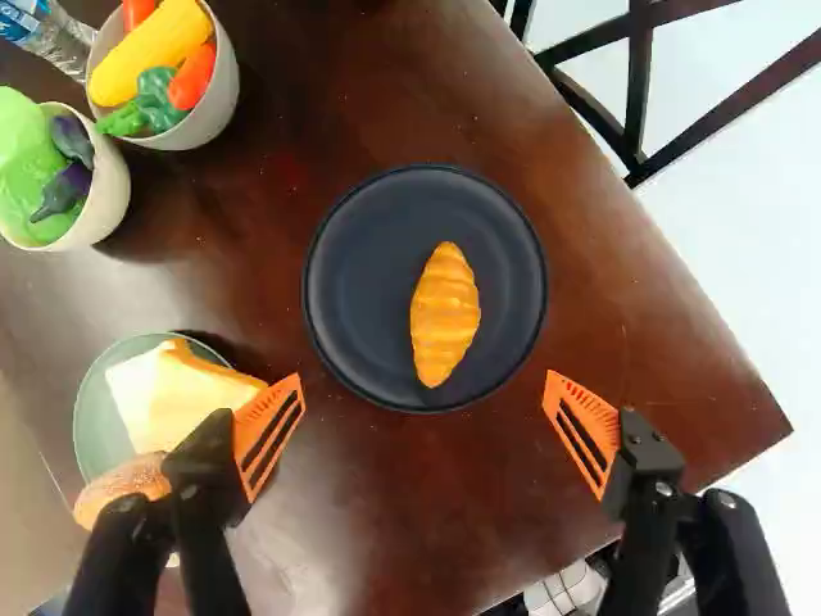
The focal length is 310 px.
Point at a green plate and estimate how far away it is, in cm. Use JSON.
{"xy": [94, 430], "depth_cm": 37.2}
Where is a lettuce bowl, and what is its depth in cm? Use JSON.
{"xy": [109, 207], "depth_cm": 33.7}
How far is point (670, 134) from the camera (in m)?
0.960
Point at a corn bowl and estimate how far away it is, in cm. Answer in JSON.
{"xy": [220, 108], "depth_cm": 32.0}
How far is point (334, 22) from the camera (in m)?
0.346
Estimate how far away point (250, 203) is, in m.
0.361
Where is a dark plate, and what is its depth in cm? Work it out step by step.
Location: (353, 270)
Edge pixels: (424, 164), (424, 412)
Size in pixels = 412 − 164 = 248 px
Actual size ≈ 25.9 cm
Distance = focal length × actual size ÷ size in pixels = 310 × 25.9 ÷ 248 = 32.4 cm
